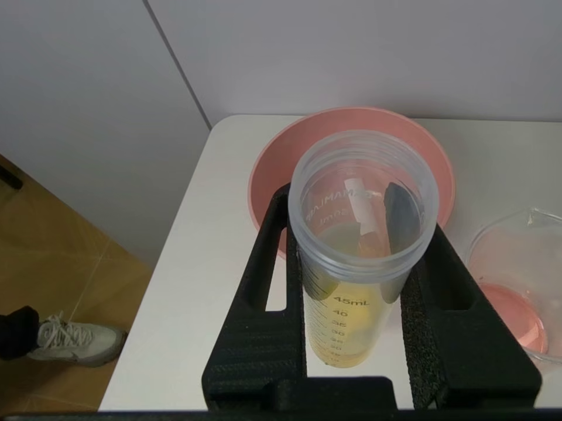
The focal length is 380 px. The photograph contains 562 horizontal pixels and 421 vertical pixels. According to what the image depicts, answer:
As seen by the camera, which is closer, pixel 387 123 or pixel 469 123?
pixel 387 123

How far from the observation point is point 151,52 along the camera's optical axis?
0.383 meters

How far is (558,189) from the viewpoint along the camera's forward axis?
31.0cm

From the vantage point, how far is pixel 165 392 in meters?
0.303

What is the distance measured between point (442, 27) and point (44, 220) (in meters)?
1.559

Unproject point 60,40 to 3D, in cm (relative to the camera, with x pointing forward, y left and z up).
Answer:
(39.2, 21.8, 17.0)

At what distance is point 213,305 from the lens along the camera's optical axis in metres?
0.328

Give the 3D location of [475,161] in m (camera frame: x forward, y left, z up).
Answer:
(0.343, -0.185, 0.047)

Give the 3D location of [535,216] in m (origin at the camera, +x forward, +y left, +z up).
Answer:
(0.201, -0.145, -0.004)

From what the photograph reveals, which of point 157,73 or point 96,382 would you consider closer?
point 157,73

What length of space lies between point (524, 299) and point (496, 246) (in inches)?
3.13

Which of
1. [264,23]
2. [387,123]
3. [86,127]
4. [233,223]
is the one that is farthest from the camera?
[86,127]

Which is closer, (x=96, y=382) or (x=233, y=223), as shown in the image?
(x=233, y=223)

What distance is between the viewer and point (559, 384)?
9.47 inches

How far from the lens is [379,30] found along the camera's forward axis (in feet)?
1.015

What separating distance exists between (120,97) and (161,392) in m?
0.325

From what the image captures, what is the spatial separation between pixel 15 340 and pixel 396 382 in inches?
43.79

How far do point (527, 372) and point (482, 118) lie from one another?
0.368m

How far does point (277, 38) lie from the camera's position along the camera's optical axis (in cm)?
33.9

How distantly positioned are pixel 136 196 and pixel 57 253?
89.3 centimetres

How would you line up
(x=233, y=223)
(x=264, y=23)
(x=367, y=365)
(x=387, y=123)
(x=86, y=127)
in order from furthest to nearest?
1. (x=86, y=127)
2. (x=233, y=223)
3. (x=264, y=23)
4. (x=387, y=123)
5. (x=367, y=365)

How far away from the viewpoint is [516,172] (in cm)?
32.8

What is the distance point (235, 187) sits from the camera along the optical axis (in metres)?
0.386
